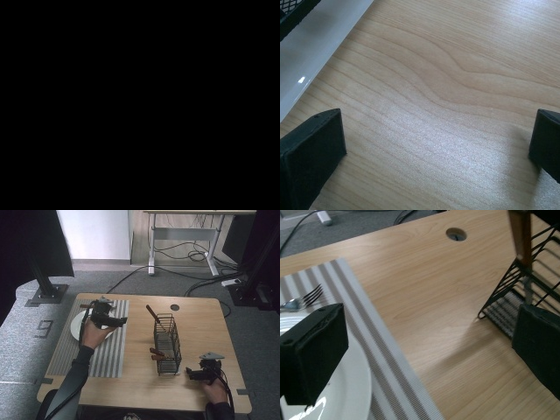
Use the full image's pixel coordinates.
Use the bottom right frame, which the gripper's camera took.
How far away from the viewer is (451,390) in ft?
0.830

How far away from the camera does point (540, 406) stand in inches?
9.96

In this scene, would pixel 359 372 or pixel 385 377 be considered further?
pixel 385 377

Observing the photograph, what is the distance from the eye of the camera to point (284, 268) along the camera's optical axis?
0.333 m

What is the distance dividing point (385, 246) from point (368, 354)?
229 mm

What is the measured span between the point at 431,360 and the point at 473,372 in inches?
2.42

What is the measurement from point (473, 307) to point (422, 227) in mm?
232

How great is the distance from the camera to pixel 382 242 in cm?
39.7

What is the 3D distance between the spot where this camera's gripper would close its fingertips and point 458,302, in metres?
0.229

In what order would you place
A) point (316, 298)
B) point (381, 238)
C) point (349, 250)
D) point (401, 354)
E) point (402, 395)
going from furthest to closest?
1. point (381, 238)
2. point (349, 250)
3. point (316, 298)
4. point (401, 354)
5. point (402, 395)

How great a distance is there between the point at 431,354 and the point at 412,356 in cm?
2.8

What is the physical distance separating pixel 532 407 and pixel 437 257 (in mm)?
297

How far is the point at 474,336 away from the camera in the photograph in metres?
0.300

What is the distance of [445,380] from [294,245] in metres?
1.437

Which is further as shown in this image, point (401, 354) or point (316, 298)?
point (316, 298)

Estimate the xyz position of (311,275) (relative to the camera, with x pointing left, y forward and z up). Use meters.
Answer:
(0.192, 0.331, 0.070)

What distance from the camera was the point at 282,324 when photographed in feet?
0.794

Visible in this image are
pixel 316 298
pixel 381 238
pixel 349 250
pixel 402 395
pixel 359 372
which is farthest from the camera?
pixel 381 238

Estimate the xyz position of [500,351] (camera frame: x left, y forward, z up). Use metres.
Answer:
(-0.123, 0.289, -0.057)

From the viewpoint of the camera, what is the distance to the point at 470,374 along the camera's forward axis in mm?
266

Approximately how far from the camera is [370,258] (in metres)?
0.368

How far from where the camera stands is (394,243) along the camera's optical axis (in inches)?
15.62

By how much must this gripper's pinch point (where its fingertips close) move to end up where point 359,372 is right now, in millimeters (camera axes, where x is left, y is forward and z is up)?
(79, 109, -65)

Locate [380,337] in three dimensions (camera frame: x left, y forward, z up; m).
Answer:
(0.059, 0.282, -0.033)

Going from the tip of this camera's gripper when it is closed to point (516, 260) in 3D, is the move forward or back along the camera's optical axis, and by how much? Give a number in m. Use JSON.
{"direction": "forward", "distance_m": 0.094}

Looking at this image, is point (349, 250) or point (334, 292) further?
point (349, 250)

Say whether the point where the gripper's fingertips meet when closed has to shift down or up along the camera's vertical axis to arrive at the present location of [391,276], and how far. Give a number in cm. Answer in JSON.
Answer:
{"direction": "up", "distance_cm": 7.2}
